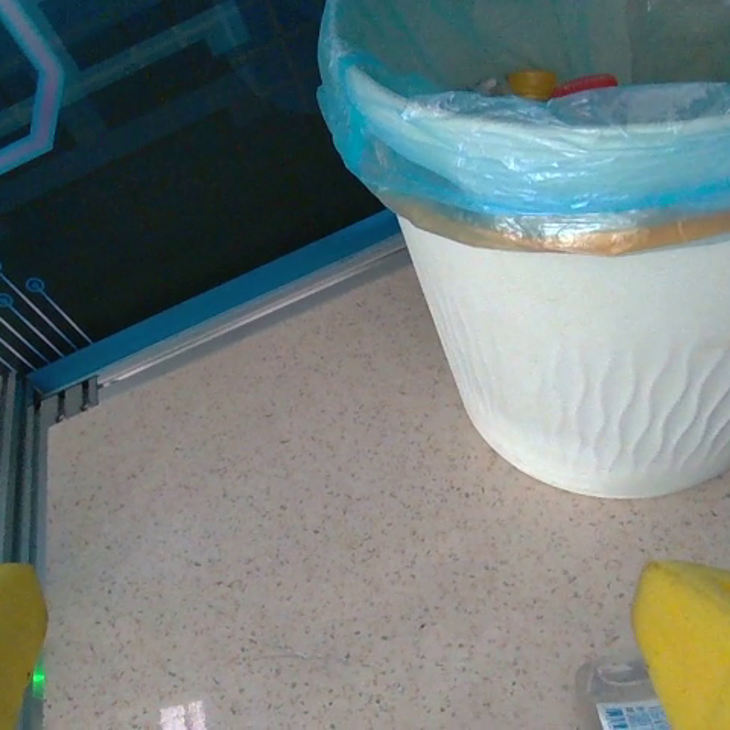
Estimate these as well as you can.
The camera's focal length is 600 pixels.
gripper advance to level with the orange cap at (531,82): 33.7 centimeters
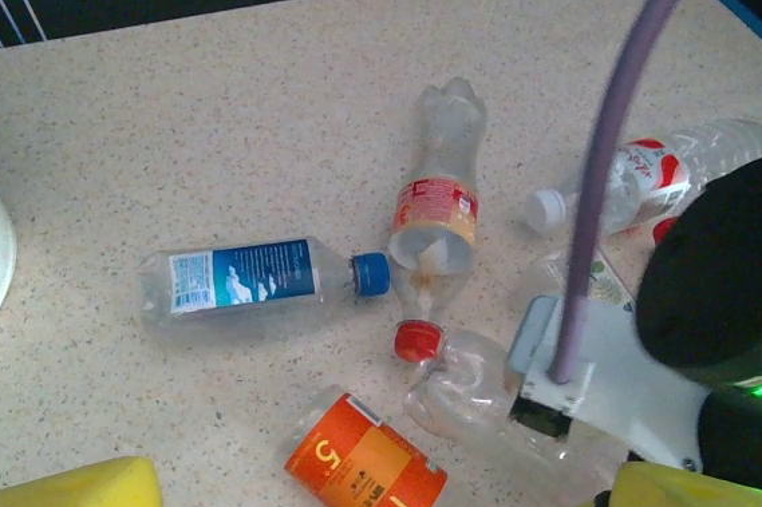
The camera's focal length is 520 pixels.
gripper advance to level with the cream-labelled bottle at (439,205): 28.6 centimeters
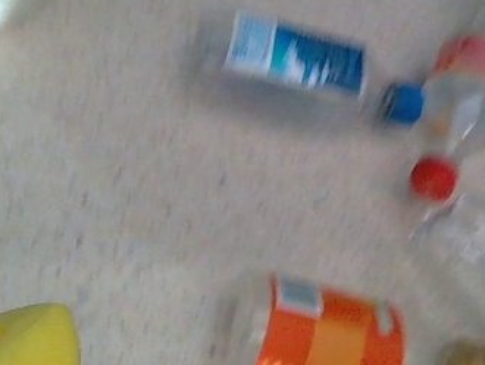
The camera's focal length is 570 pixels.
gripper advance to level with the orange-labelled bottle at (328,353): 12.9 centimeters
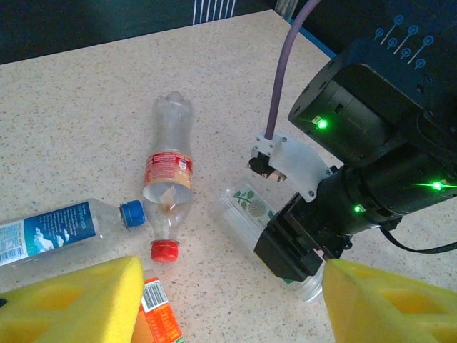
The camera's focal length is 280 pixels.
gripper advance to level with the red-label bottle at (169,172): 23.0 centimeters
